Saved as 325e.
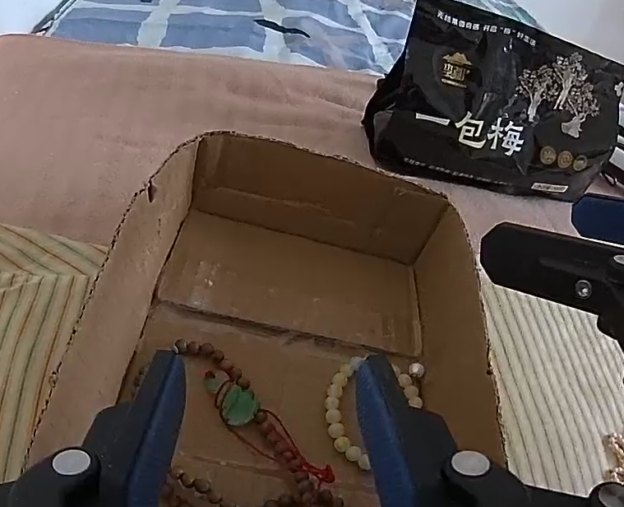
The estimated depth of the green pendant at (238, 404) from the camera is 23 centimeters.
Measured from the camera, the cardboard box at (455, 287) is 27 centimeters away.
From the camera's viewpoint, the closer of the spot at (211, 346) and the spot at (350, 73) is the spot at (211, 346).
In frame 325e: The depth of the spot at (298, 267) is 31 centimeters.
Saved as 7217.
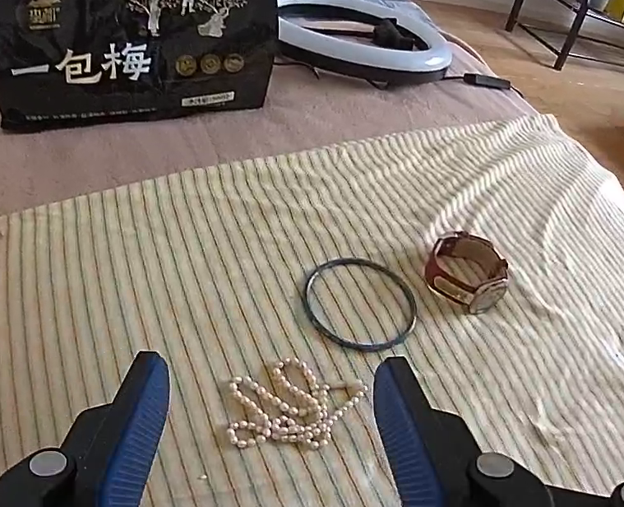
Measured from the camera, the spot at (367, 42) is 59 centimeters away.
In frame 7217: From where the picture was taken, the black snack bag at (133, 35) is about 35 centimeters away.
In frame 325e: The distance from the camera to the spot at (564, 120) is 41 centimeters.
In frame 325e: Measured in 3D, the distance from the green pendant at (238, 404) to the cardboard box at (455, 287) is 13 centimeters.
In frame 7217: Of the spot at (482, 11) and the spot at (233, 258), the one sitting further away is the spot at (482, 11).
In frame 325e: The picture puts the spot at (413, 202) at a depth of 30 centimeters.
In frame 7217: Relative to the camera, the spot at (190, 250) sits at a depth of 31 centimeters.
